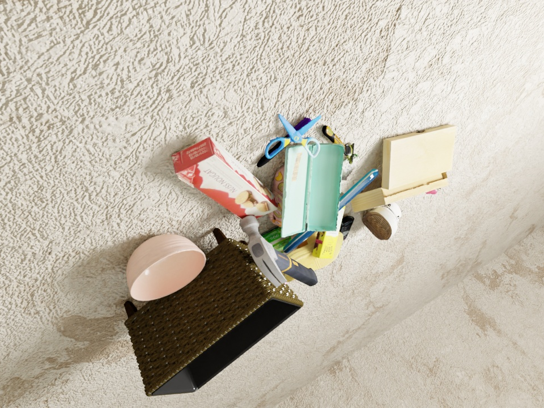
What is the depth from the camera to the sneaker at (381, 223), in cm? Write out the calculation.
Opposite edges: (361, 217), (400, 217)
Real size parallel to the image plane ≈ 10.5 cm
Size in pixels = 400 - 361 = 39 px
Focal length ≈ 520 px
Depth = focal length × real size / size in pixels = 520 × 10.5 / 39 = 140.0 cm
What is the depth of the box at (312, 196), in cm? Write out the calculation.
Opposite edges: (321, 143), (316, 231)
Real size parallel to the image plane ≈ 17.7 cm
Size in pixels = √((321 - 316)² + (231 - 143)²) = 88 px
Depth = focal length × real size / size in pixels = 520 × 17.7 / 88 = 104.6 cm
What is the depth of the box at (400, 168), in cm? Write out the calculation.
Opposite edges: (353, 210), (455, 126)
Real size parallel to the image plane ≈ 33.8 cm
Size in pixels = √((455 - 353)² + (210 - 126)²) = 132 px
Depth = focal length × real size / size in pixels = 520 × 33.8 / 132 = 133.2 cm
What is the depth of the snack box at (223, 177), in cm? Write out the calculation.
Opposite edges: (185, 148), (262, 215)
Real size parallel to the image plane ≈ 18.5 cm
Size in pixels = √((262 - 185)² + (215 - 148)²) = 102 px
Depth = focal length × real size / size in pixels = 520 × 18.5 / 102 = 94.3 cm
